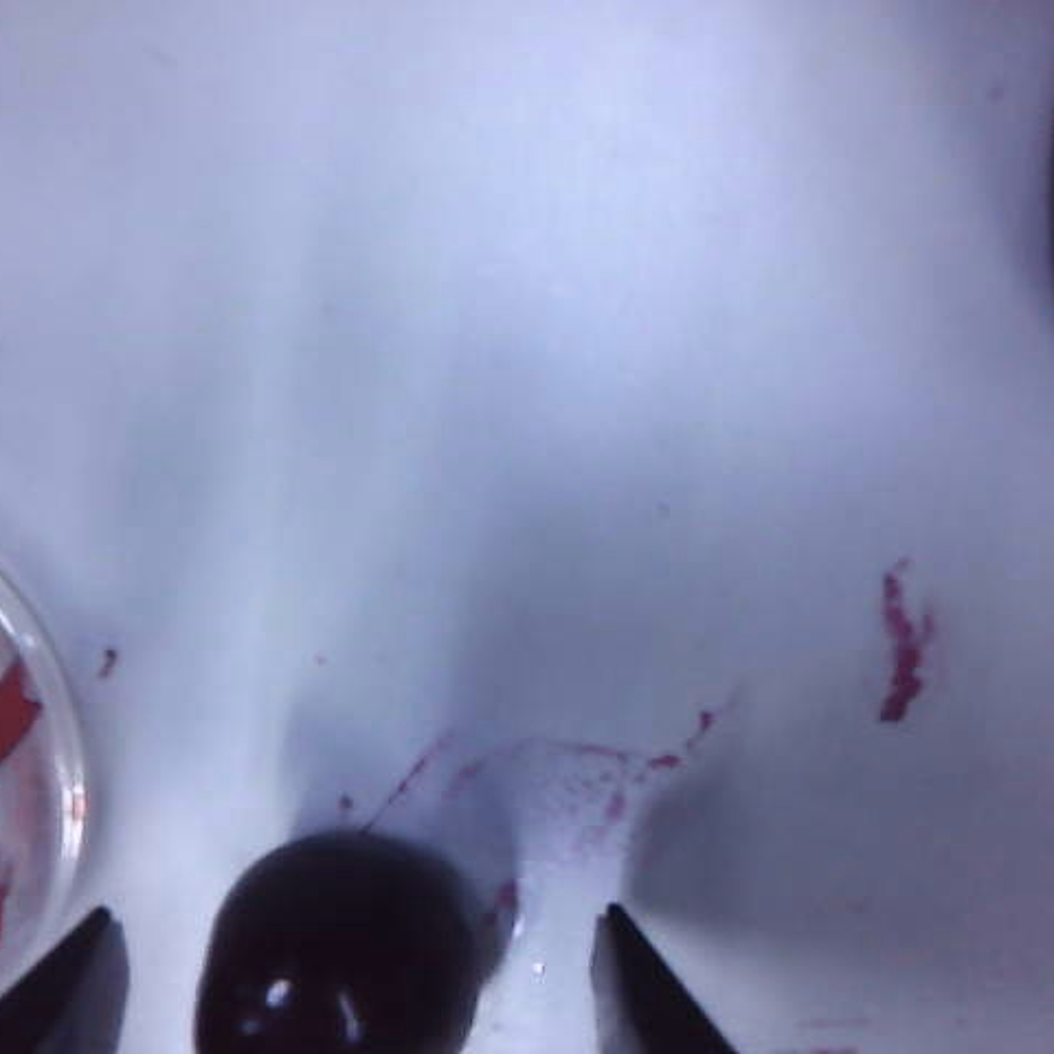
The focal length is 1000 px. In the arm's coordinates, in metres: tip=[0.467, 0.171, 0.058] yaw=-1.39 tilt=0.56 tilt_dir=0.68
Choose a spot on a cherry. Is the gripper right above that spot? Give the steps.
Cherry: pixel (337, 962)
Spot straight below the gripper: (401, 867)
Error right in the image ≈ -0.004 m
Error up in the image ≈ -0.007 m
Image right, in the arm's axes = (cos(yaw), sin(yaw)) = (cos(-1.39), sin(-1.39)) = (0.180, -0.984)
Image up, in the arm's axes = (-sin(yaw), cos(yaw)) = (0.984, 0.180)
Move = error right * image right + error up * image up = -0.004 * (0.180, -0.984) + (-0.007) * (0.984, 0.180) = (-0.008, 0.003) m
New position = tip + move = (0.467, 0.171) + (-0.008, 0.003) = (0.459, 0.174) m
Length of the move = sqrt((-0.008)^2 + 0.003^2) = 0.009 m
Lined up (within 0.02 m)? 0.009 < 0.02, so yes
